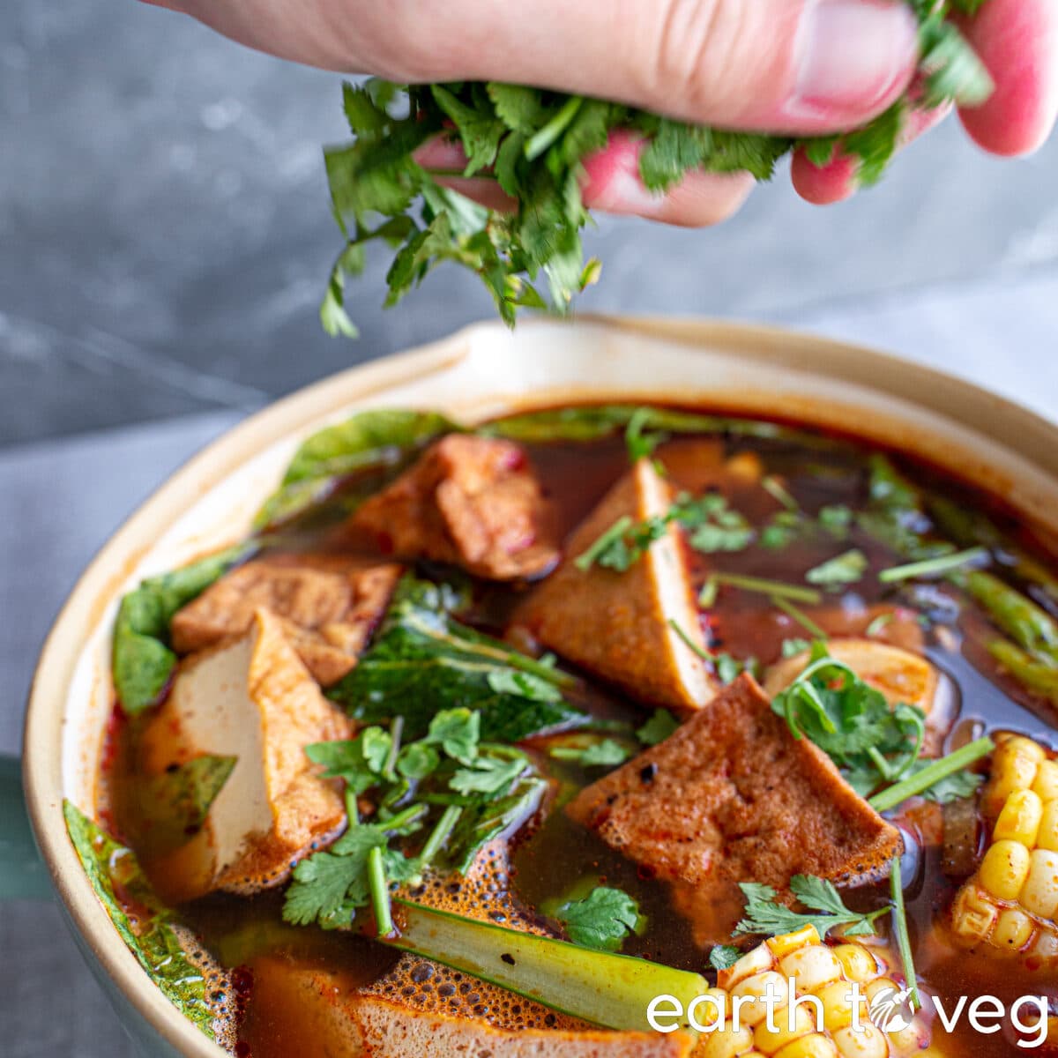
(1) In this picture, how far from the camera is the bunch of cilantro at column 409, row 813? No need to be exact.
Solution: Roughly 29 centimetres
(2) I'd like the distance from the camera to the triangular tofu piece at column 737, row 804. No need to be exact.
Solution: Roughly 28 centimetres
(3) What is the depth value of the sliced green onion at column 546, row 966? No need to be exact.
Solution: Roughly 26 centimetres
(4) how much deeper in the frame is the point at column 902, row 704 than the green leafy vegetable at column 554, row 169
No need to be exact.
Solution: Roughly 4 centimetres
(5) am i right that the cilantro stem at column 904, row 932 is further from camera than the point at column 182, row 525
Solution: No
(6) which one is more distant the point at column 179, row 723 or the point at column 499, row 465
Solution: The point at column 499, row 465
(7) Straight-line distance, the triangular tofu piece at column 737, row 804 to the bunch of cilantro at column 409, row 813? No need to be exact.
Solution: Roughly 6 centimetres
